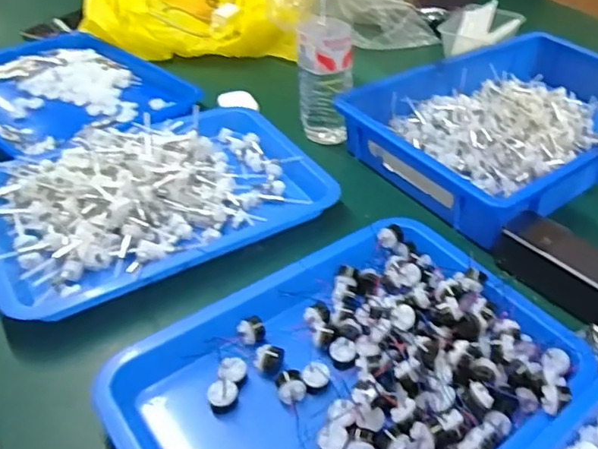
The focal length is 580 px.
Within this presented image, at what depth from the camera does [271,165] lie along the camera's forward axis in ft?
2.404

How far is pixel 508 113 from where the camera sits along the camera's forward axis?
0.745 meters

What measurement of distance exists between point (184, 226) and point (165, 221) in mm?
19

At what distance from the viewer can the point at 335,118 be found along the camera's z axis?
780 mm

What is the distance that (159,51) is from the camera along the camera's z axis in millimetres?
1008

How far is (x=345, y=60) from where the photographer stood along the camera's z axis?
28.40 inches

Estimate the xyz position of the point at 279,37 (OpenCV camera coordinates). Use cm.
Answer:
(-3.0, -32.3, 101.0)

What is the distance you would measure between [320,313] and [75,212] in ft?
0.913

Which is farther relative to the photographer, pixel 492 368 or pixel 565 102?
pixel 565 102

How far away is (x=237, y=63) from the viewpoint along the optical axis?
41.75 inches

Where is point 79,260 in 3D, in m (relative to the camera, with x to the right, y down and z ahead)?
(-0.204, 0.033, 0.611)

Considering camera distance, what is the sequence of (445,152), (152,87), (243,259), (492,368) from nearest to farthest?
(492,368)
(243,259)
(445,152)
(152,87)

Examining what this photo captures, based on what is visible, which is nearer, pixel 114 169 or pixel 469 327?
pixel 469 327

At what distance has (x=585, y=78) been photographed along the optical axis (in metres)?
0.874

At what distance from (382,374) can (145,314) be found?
10.57 inches

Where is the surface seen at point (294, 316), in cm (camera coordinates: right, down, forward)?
(-0.2, 8.4, 54.6)

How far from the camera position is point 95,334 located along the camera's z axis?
0.615 metres

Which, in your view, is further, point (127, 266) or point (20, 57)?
point (20, 57)

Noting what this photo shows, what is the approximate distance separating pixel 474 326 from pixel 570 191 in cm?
27.4

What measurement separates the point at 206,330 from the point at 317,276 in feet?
0.367

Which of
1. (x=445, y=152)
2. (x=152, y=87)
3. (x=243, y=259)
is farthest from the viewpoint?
(x=152, y=87)

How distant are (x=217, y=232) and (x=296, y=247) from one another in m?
0.094

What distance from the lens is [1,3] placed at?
4.390 feet
